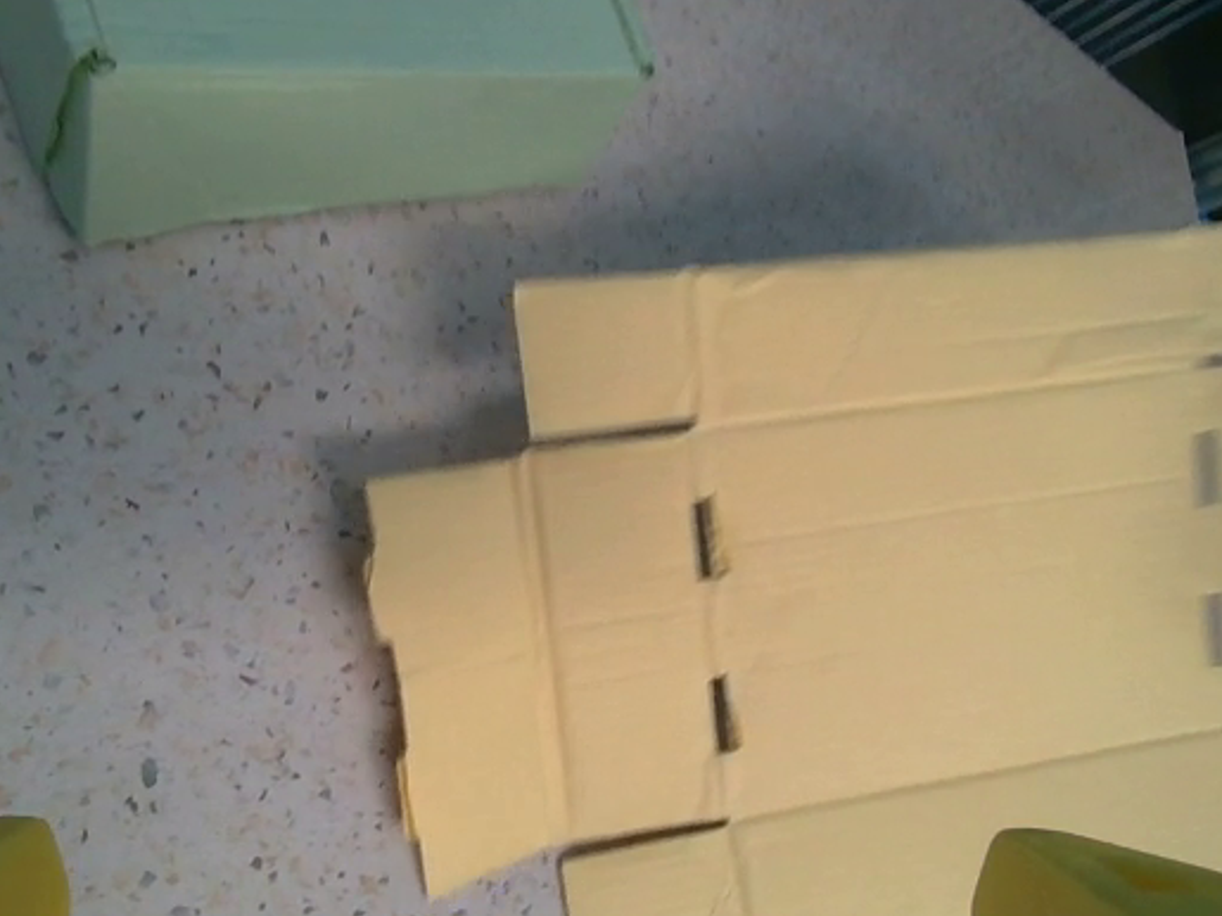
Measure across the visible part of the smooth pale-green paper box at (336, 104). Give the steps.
Physical size: about 14.9 cm
Edge pixels: (15, 104), (627, 104)
Size in the image = 627 - 15 = 612 px
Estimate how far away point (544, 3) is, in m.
0.23
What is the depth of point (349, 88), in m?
0.19
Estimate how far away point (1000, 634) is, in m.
0.24
